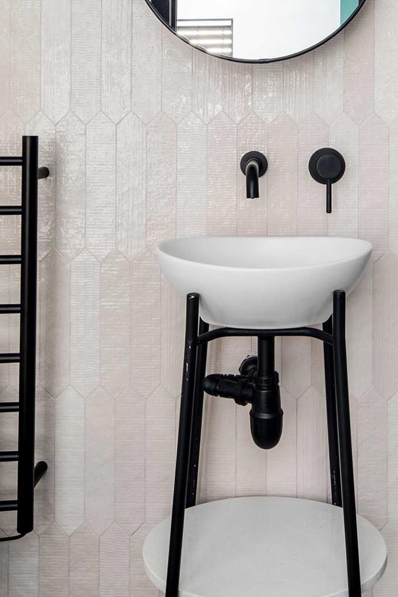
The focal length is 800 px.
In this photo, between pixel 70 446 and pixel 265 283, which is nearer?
pixel 265 283

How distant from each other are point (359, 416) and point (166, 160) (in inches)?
27.7

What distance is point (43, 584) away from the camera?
1938 millimetres

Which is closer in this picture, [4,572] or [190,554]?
[190,554]

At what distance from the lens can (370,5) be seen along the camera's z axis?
1654mm

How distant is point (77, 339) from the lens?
1.84m

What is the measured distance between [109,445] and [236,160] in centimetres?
68

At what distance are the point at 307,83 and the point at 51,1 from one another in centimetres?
59

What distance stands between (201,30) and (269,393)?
76cm

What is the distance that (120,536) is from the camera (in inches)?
75.1

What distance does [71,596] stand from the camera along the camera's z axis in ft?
6.36

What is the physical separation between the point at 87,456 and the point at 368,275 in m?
0.73

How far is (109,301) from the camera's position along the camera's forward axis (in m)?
1.82

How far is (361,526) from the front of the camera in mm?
1716

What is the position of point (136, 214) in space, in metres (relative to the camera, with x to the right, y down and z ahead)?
(-0.14, -0.19, 1.78)

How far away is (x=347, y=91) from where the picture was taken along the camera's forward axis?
170 cm

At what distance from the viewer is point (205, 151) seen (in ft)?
5.71

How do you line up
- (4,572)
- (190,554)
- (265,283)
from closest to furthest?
(265,283) → (190,554) → (4,572)

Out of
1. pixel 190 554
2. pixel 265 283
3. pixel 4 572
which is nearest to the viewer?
pixel 265 283

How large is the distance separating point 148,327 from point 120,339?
0.07m

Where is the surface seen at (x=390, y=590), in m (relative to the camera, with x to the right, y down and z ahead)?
(0.42, 0.62, 1.89)

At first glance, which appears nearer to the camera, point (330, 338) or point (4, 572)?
point (330, 338)

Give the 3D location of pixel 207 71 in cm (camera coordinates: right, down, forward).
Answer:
(2, -49, 171)
